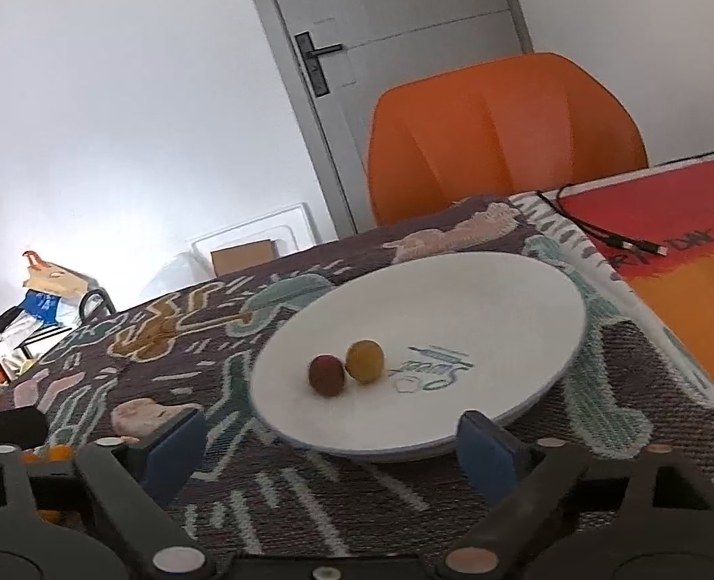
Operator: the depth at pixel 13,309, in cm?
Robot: 187
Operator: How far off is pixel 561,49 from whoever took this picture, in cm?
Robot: 135
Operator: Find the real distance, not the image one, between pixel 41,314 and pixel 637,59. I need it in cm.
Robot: 215
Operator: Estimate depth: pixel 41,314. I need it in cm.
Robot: 169
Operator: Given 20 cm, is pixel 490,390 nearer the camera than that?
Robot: no
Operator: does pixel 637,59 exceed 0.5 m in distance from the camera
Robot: yes
